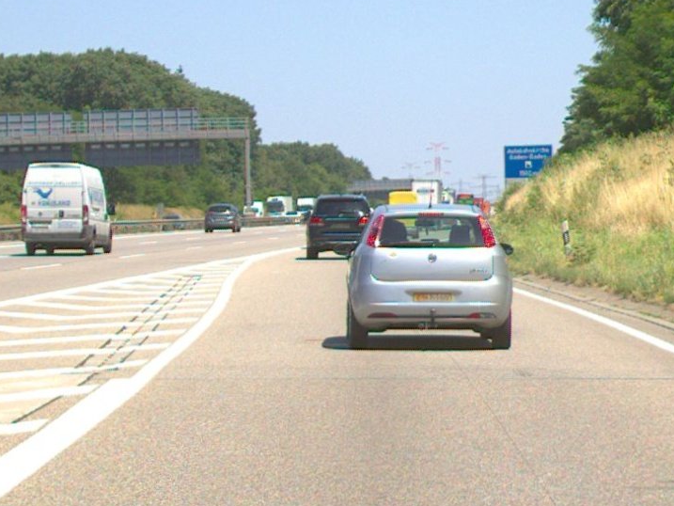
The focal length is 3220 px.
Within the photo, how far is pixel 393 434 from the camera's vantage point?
68.7 feet

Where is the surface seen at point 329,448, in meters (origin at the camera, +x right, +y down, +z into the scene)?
(-0.04, 1.20, 20.03)

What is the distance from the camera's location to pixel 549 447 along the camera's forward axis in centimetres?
2003

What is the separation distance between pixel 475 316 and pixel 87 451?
11724 millimetres

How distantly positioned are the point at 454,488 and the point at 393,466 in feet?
4.94

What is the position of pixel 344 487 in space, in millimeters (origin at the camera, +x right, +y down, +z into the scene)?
(39, 1267, 17562)

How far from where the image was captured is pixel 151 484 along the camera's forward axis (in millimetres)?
17652

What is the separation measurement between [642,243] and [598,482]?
1733 inches

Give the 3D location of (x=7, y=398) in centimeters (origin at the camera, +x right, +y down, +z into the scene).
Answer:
(-257, 113, 2530)

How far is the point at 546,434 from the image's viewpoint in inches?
826

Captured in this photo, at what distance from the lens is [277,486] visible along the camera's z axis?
17.6m

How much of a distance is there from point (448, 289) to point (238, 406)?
7440 millimetres

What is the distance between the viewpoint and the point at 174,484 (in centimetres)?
1768

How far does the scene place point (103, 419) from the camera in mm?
22694

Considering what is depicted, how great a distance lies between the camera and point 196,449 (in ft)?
65.7

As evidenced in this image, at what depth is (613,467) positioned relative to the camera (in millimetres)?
18669
